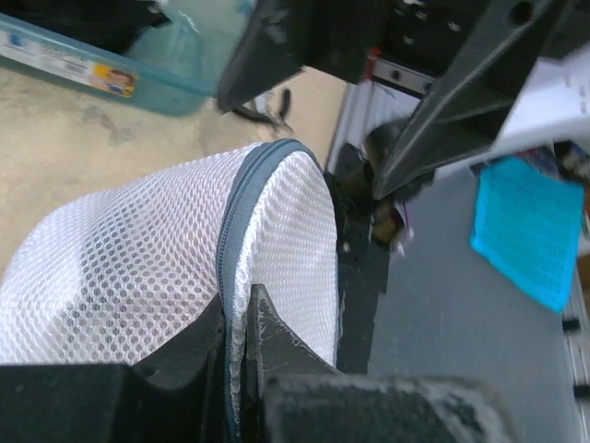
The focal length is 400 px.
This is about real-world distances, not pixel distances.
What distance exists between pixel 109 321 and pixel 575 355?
777 mm

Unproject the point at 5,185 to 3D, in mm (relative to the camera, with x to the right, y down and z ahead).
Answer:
(-261, -33, 336)

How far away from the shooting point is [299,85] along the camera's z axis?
0.63m

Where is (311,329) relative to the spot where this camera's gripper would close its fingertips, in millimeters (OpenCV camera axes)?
(27, 29, 58)

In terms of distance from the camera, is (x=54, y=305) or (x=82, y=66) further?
(x=82, y=66)

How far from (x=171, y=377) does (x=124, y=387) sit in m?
0.03

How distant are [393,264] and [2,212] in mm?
458

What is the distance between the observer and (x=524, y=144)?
45.6 cm

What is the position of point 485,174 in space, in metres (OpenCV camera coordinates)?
(0.366, -0.090, 0.794)

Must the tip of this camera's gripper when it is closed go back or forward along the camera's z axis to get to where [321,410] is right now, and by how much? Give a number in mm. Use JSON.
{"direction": "back", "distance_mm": 113}

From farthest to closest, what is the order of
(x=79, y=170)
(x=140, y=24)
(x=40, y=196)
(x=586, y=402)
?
(x=586, y=402) → (x=140, y=24) → (x=79, y=170) → (x=40, y=196)

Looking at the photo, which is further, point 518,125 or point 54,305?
point 518,125

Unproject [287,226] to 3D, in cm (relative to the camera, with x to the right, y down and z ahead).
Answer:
(-0.4, 0.2, 16.7)

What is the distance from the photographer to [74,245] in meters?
0.16

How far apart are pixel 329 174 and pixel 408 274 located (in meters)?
0.18

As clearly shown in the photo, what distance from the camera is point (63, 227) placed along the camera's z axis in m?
0.17

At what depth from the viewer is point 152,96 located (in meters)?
0.42

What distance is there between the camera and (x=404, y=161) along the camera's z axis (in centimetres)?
16.1

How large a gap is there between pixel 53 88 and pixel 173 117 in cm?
13.0

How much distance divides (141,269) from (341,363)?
13.33 inches

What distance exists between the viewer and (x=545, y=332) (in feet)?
2.23

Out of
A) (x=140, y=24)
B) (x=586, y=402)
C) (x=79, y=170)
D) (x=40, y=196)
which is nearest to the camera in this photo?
(x=40, y=196)

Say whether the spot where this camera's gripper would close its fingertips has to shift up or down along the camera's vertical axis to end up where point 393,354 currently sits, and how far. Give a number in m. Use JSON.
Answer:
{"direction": "down", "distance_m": 0.135}

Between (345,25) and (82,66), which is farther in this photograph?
(82,66)

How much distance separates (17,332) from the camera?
15.0 centimetres

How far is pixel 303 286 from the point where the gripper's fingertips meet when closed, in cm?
5.4

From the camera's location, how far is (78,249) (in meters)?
0.16
